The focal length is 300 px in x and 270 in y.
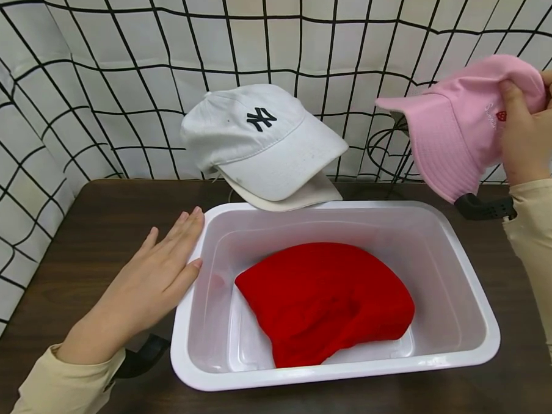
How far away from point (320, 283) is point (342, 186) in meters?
0.32

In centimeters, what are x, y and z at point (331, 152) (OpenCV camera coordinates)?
(7.1, -7.8, 37.7)

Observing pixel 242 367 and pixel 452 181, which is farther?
pixel 242 367

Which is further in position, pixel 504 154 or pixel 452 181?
pixel 452 181

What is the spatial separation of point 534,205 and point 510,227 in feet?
0.13

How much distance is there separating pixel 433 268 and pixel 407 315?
0.271 ft

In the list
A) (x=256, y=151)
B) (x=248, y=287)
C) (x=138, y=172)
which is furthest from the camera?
(x=138, y=172)

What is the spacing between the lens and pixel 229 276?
1.594 feet

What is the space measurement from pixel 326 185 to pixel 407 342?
0.30m

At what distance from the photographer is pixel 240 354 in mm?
443

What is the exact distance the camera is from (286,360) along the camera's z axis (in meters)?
0.40

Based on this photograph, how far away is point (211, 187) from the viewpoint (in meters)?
0.65

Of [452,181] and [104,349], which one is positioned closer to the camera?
[104,349]

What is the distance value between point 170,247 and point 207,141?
167mm

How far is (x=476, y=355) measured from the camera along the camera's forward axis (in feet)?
0.92

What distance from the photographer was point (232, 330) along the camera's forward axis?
467 millimetres

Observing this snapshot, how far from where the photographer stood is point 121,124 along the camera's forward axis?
0.57 meters

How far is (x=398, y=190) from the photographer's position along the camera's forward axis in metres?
0.56

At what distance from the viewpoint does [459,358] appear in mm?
281

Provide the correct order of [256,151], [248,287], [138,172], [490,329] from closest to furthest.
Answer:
[490,329]
[256,151]
[248,287]
[138,172]

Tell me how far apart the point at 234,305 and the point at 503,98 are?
48.0 centimetres

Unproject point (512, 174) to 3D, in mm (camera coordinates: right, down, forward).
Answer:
(259, -39, 294)

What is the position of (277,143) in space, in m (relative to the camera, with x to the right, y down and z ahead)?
(0.003, -0.091, 0.388)
